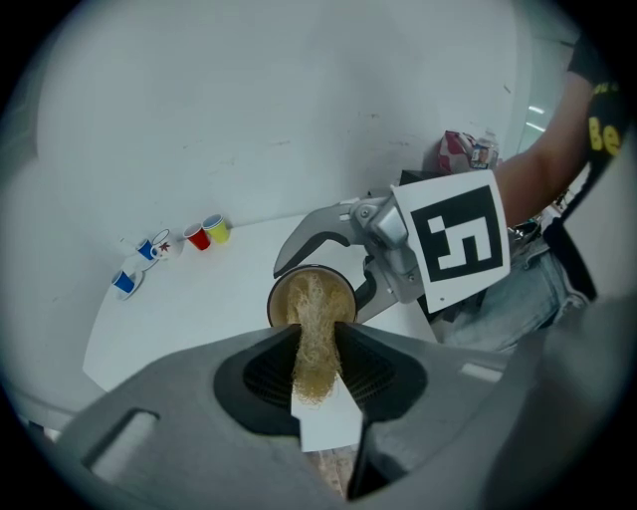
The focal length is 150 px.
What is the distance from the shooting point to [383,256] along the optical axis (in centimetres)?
11.9

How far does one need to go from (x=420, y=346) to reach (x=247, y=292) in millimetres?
376

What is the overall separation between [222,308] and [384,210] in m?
0.399

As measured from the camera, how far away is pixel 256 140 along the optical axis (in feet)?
1.134

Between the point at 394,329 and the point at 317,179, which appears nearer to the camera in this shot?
the point at 394,329

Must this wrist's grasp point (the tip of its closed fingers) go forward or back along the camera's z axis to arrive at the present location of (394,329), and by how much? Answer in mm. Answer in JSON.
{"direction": "forward", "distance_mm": 155}

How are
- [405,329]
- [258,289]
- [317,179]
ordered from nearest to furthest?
[405,329] → [258,289] → [317,179]

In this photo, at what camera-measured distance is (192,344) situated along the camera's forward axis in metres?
0.263

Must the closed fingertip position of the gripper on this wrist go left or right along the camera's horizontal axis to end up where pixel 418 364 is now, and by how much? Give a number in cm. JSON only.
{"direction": "right", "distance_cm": 3.0}

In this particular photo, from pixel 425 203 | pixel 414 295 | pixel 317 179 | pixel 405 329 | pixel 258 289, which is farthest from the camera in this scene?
pixel 317 179

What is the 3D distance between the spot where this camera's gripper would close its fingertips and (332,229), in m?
0.077

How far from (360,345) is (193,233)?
0.549 meters

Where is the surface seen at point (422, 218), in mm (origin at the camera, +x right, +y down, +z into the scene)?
(63, -21, 79)

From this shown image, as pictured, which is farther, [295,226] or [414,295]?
[295,226]

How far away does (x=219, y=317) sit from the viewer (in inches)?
12.21

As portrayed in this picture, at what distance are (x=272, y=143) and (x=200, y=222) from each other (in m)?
0.393

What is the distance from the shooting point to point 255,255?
0.428 meters

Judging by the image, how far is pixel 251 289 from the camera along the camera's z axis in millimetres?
357

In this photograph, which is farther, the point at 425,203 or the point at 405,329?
the point at 405,329

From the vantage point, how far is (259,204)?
1.607ft

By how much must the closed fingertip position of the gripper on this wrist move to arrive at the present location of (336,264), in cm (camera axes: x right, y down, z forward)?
(4.3, -2.4, 27.4)

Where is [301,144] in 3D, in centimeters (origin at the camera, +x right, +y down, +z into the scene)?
(-4.6, -31.1, 37.6)

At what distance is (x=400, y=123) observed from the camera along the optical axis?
348 mm

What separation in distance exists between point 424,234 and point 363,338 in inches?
2.80

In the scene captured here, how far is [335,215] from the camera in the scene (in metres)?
0.128

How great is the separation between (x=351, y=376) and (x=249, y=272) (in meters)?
0.375

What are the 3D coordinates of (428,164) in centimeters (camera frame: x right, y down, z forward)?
(43.0, -34.2, 45.3)
